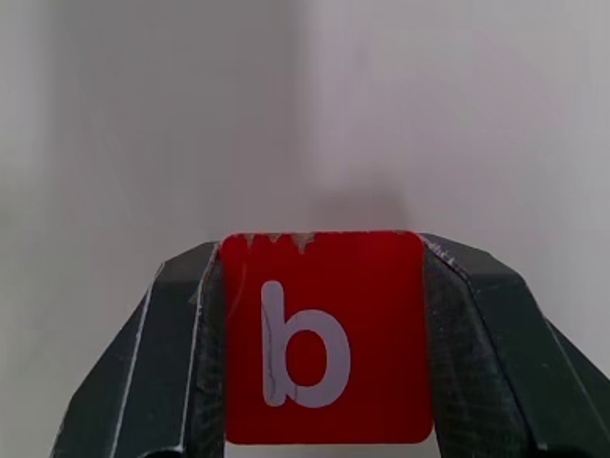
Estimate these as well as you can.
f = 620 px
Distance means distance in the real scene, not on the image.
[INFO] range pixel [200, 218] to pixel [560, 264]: 2.5 inches.
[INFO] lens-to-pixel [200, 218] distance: 4.3 inches.
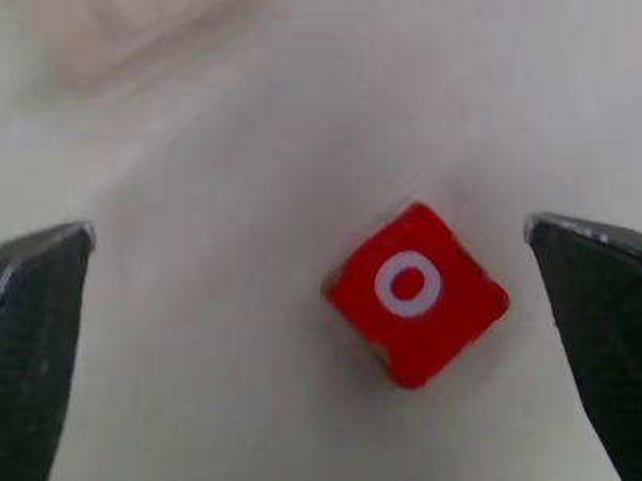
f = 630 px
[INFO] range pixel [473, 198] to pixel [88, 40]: 3.9 inches.
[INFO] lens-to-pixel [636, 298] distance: 3.1 inches.
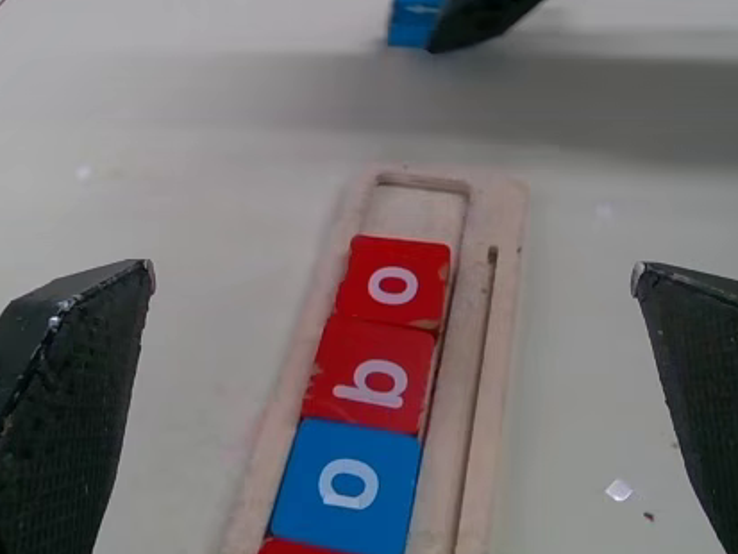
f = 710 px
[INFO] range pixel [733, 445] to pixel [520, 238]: 5.4 inches.
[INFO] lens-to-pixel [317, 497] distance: 6.5 inches.
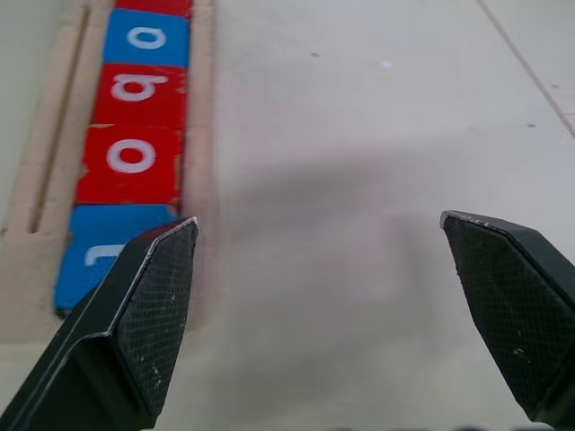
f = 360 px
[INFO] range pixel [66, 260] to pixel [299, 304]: 2.6 inches.
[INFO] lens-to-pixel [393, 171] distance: 5.4 inches.
